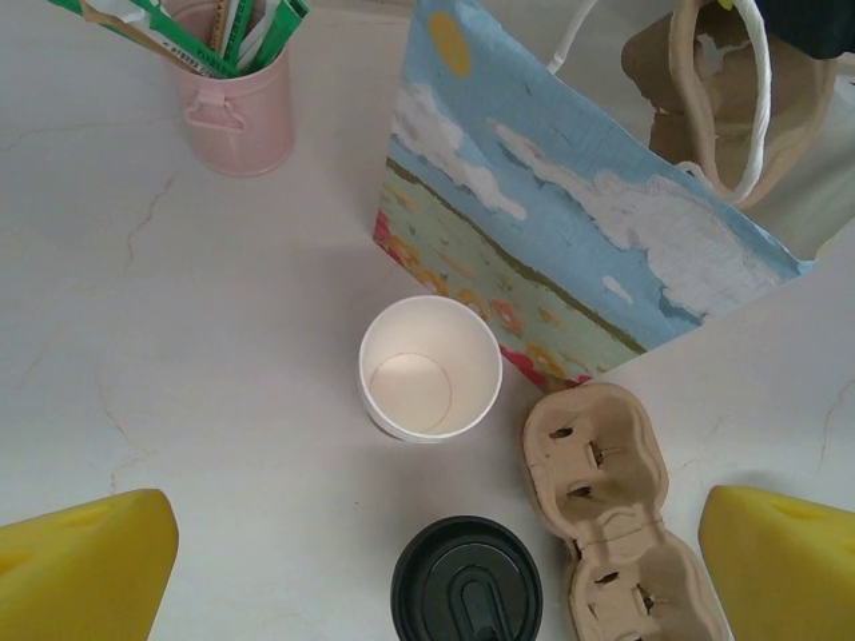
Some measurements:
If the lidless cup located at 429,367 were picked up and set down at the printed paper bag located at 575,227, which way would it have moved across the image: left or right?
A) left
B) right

B) right

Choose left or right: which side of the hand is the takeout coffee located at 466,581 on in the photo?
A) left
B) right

B) right

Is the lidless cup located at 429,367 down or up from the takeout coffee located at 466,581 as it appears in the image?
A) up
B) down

A) up

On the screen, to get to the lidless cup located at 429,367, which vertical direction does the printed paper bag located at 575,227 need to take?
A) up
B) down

B) down

